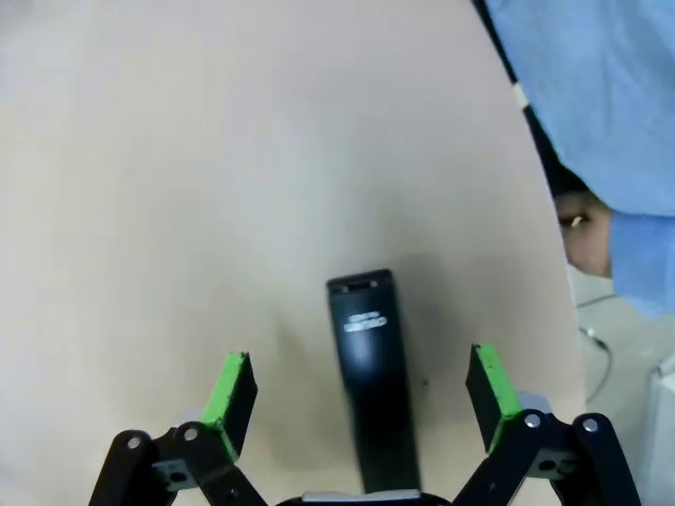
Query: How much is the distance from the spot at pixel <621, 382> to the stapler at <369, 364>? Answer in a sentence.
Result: They're about 1531mm apart.
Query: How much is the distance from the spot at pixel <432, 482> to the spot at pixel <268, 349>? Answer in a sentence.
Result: They're about 132mm apart.
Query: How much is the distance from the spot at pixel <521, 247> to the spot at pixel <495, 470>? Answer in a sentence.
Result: They're about 139mm apart.
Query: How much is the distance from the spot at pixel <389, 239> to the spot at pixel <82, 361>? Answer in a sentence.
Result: They're about 202mm apart.
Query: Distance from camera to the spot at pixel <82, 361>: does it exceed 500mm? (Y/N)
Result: N
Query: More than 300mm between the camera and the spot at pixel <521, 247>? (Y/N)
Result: N
